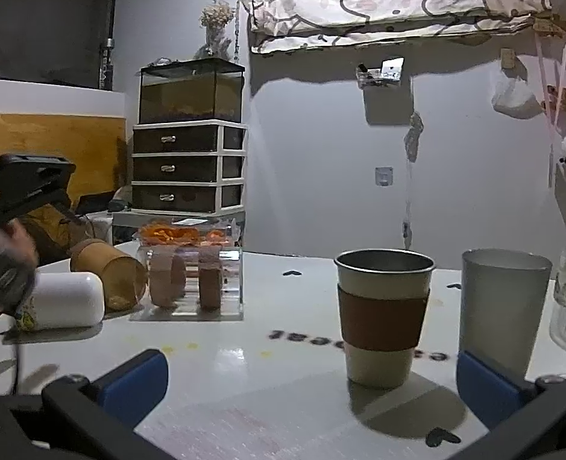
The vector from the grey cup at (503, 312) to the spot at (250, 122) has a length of 1276 millimeters.
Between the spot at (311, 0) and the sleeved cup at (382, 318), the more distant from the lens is the spot at (311, 0).
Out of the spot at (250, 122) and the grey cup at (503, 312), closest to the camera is the grey cup at (503, 312).
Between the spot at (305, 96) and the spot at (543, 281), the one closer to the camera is the spot at (543, 281).
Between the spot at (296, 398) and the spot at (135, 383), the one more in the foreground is the spot at (135, 383).
